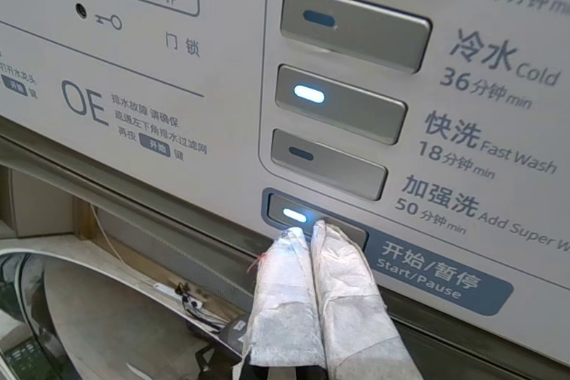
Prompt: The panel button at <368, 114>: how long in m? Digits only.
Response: 0.03

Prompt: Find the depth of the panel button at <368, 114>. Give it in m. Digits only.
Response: 0.10

